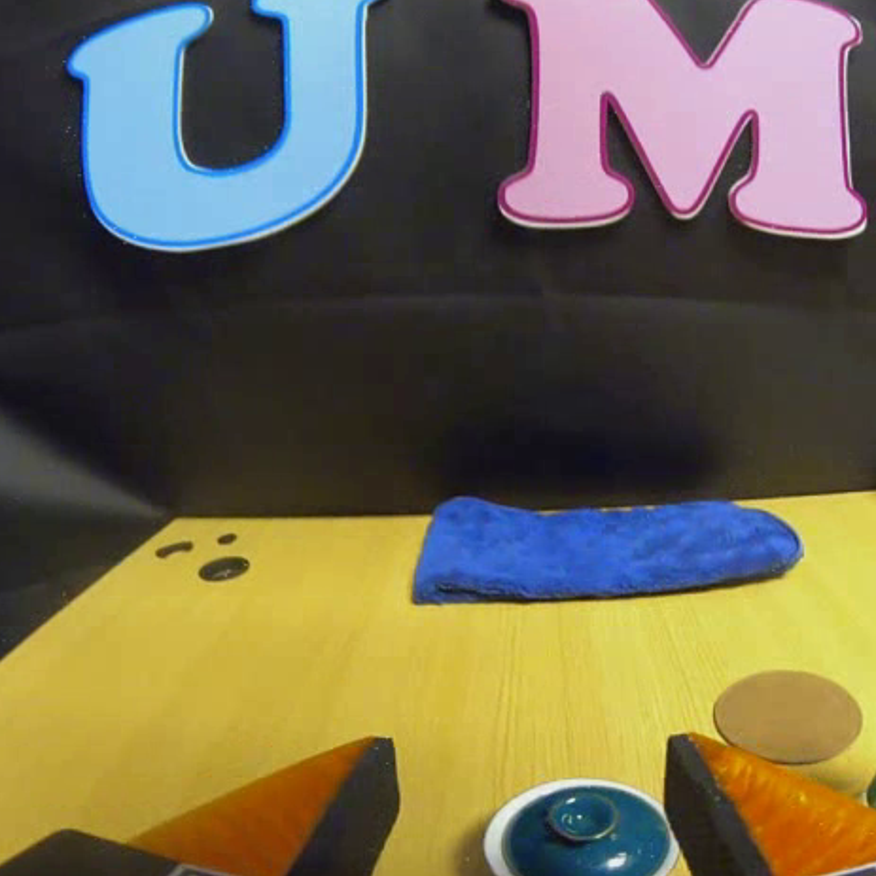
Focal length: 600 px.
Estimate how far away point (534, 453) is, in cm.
62.7
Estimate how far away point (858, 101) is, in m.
0.418
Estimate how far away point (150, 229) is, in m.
0.457
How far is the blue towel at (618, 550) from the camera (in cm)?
55.9
